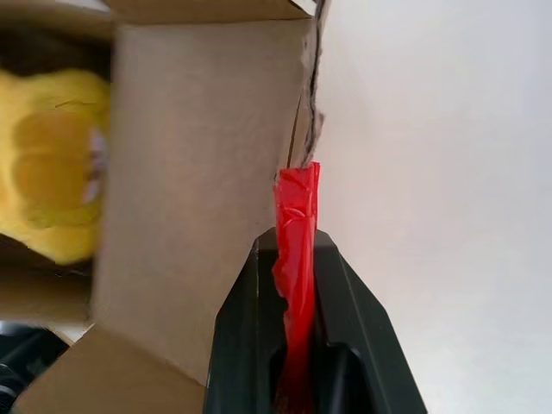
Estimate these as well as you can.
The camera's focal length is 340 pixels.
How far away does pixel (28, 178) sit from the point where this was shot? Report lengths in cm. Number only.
16.0
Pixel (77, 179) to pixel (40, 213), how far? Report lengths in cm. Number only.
2.3
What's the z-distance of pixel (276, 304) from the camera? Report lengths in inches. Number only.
2.5
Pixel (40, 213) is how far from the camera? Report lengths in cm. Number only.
16.4
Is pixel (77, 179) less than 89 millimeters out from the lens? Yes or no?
no
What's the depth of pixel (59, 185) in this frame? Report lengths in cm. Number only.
16.5
